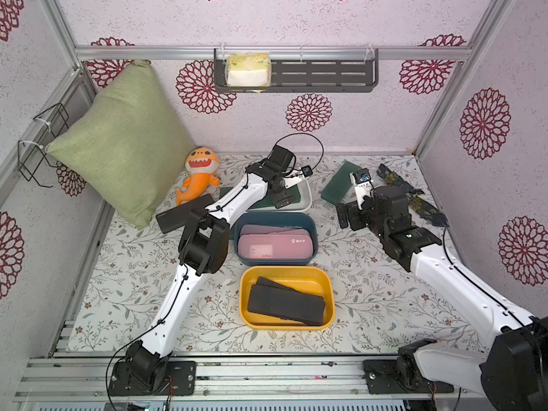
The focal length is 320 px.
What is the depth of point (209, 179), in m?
1.098
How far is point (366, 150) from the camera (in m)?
1.276
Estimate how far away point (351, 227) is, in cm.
76.9
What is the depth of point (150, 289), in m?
0.900
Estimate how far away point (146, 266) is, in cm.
94.6
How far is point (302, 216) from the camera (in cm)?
97.6
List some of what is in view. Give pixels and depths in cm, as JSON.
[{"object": "green square pillow", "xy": [126, 139], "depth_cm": 59.3}, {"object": "yellow storage box", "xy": [272, 297], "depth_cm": 83.4}]
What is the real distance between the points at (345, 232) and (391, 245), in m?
0.415
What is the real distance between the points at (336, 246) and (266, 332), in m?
0.338
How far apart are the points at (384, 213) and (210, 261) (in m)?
0.373
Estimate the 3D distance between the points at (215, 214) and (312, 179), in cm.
59.0
